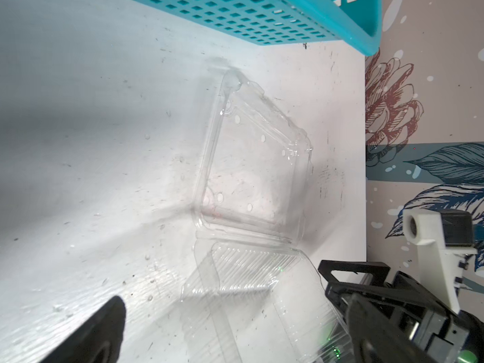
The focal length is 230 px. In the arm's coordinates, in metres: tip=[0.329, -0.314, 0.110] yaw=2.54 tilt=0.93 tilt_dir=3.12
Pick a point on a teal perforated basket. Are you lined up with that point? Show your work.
Teal perforated basket: at (266, 9)
Going straight down, the gripper lands at: (135, 253)
Error right in the picture ~ 0.049 m
Error up in the picture ~ 0.145 m
Picture right, in the arm's axes = (cos(yaw), sin(yaw)) = (cos(2.54), sin(2.54)) = (-0.824, 0.566)
Picture up, in the arm's axes = (-sin(yaw), cos(yaw)) = (-0.566, -0.824)
Move = error right * picture right + error up * picture up = 0.049 * (-0.824, 0.566) + 0.145 * (-0.566, -0.824) = (-0.122, -0.092) m
New position = tip + move = (0.329, -0.314) + (-0.122, -0.092) = (0.207, -0.406) m
Length of the move = sqrt((-0.122)**2 + (-0.092)**2) = 0.153 m
Lined up (within 0.02 m)? 0.153 >= 0.02, so no
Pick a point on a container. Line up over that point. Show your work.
Container: at (264, 327)
Going straight down, the gripper lands at: (135, 253)
Error right in the picture ~ 0.153 m
Error up in the picture ~ -0.122 m
Picture right, in the arm's axes = (cos(yaw), sin(yaw)) = (cos(2.54), sin(2.54)) = (-0.824, 0.566)
Picture up, in the arm's axes = (-sin(yaw), cos(yaw)) = (-0.566, -0.824)
Move = error right * picture right + error up * picture up = 0.153 * (-0.824, 0.566) + (-0.122) * (-0.566, -0.824) = (-0.057, 0.187) m
New position = tip + move = (0.329, -0.314) + (-0.057, 0.187) = (0.272, -0.127) m
Length of the move = sqrt((-0.057)**2 + 0.187**2) = 0.195 m
Lined up already (within 0.02 m)? 0.195 >= 0.02, so no
